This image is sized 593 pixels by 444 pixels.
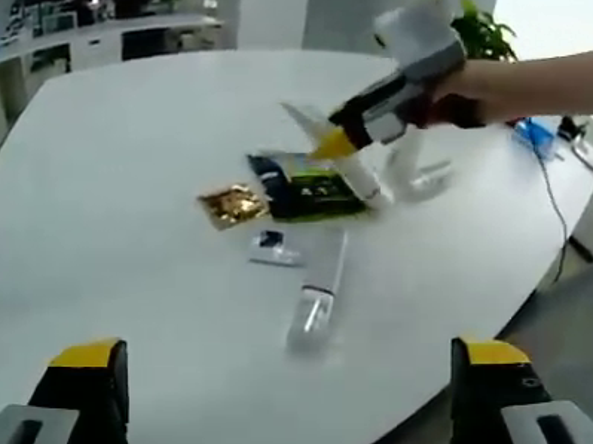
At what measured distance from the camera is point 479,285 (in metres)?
0.30

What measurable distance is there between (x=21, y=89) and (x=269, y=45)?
8.446ft

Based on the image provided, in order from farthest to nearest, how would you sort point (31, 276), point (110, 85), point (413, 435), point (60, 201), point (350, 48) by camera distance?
point (350, 48) → point (110, 85) → point (60, 201) → point (31, 276) → point (413, 435)

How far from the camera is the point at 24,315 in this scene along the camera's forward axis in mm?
196

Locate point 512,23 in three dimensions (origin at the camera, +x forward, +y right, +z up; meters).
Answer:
(1.520, 1.589, 1.399)

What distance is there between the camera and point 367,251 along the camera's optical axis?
326mm

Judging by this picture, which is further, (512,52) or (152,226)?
(512,52)

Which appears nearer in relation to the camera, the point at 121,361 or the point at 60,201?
the point at 121,361

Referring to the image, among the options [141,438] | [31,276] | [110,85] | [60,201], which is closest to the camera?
[141,438]

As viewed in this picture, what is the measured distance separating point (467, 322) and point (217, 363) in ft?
0.76

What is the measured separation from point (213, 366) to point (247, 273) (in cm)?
9.5

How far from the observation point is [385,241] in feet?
1.12

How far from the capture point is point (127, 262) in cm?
26.9

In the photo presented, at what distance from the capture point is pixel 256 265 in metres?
0.29

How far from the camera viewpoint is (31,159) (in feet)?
1.23

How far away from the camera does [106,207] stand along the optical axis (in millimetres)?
321

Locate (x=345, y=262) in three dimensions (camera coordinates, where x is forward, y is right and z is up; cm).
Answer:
(31.1, 4.9, -4.0)

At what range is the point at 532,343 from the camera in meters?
0.24

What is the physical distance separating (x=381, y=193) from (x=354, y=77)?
657 mm

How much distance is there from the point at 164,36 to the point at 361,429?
3422 mm

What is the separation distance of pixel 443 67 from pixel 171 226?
31.0 centimetres

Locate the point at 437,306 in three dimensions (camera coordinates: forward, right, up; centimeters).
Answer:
(27.9, 13.9, -8.3)

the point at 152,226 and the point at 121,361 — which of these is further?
the point at 152,226
